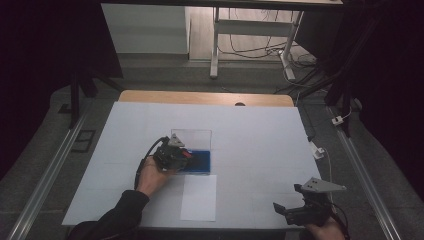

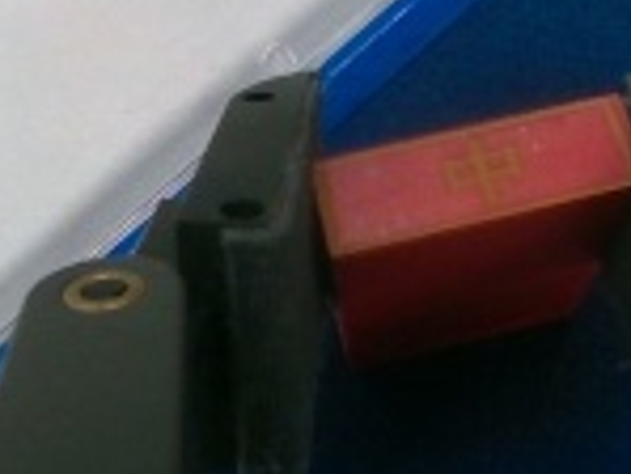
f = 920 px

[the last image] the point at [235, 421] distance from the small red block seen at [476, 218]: 28 millimetres
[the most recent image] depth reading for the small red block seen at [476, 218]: 81 millimetres
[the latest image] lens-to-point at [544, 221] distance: 84 millimetres
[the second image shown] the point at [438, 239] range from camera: 82 millimetres
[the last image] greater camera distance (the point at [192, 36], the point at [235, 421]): the point at [192, 36]
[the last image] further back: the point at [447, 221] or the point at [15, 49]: the point at [15, 49]
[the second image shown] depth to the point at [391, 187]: 83 millimetres
